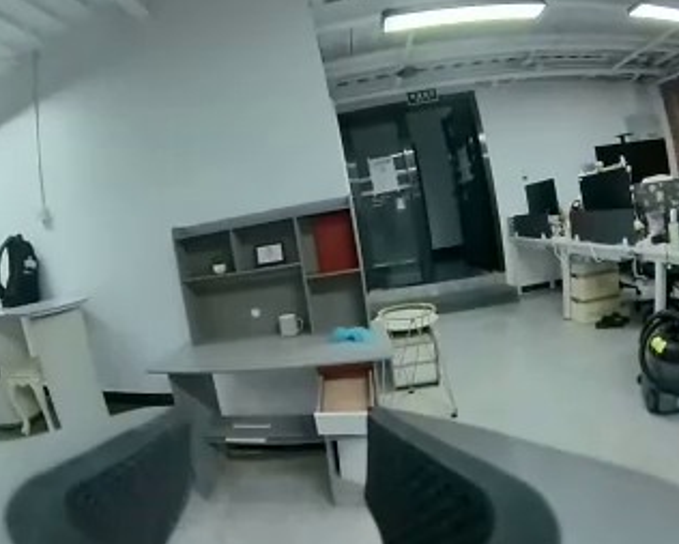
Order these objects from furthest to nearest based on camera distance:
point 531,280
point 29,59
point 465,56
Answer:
point 531,280, point 465,56, point 29,59

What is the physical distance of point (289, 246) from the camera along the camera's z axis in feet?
5.20

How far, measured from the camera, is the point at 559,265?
4072 millimetres

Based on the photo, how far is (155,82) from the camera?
4.902ft

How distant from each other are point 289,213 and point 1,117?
257.8 centimetres

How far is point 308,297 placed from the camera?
4.889 feet

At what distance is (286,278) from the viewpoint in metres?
1.61

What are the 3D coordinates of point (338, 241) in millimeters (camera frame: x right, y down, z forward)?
(-3, -141, 1533)

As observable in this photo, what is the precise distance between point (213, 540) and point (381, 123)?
14.881 feet

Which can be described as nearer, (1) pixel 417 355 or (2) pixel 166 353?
(2) pixel 166 353

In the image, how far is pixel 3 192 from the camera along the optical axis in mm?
1625

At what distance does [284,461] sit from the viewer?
1689mm

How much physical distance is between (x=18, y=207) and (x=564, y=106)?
6.07 meters

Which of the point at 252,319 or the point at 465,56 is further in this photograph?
the point at 465,56

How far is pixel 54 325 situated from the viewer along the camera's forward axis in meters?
1.29

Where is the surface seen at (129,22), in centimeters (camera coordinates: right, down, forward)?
(-126.3, -159.0, 143.8)

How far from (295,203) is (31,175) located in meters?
1.97
